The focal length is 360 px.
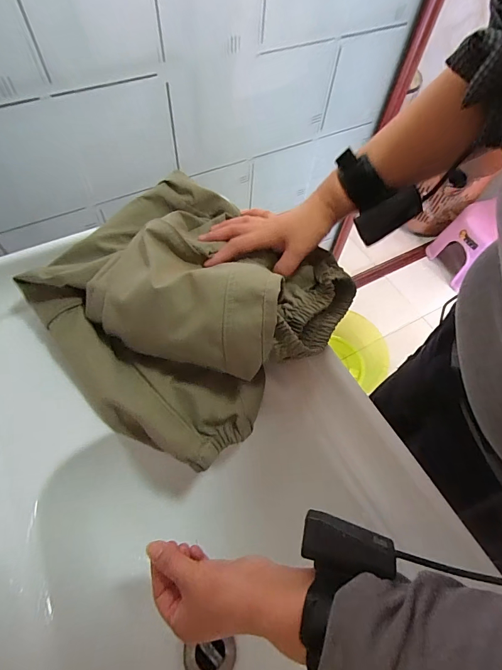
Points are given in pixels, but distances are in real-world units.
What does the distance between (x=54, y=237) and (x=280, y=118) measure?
0.465 meters

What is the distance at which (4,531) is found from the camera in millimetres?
524

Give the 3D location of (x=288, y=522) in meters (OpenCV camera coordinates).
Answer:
(0.042, 0.211, 0.400)

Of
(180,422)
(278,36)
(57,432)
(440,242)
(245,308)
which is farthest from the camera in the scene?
(440,242)

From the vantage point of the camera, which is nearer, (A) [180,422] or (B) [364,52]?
(A) [180,422]

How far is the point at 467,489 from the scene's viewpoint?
0.466 metres

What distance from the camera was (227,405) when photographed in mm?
411

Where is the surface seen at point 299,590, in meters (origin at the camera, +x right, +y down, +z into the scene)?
(0.037, 0.197, 0.274)

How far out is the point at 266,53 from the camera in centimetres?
55.8

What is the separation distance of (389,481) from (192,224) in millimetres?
394

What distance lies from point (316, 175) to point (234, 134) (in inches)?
9.78

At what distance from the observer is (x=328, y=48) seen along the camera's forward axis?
1.973 feet

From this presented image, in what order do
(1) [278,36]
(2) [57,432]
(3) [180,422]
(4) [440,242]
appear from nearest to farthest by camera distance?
(3) [180,422], (1) [278,36], (2) [57,432], (4) [440,242]

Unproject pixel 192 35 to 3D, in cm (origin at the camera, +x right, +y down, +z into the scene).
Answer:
(-8.2, -42.2, 50.2)

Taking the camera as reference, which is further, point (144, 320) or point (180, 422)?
point (180, 422)

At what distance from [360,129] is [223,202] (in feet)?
1.567

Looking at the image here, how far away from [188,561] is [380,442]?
221 millimetres

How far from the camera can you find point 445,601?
0.238 metres

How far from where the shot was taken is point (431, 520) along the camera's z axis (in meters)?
0.334

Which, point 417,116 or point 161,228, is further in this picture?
point 161,228

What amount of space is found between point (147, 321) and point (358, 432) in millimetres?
255

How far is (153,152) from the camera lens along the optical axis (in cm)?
60.7

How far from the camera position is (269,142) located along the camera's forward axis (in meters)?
0.696
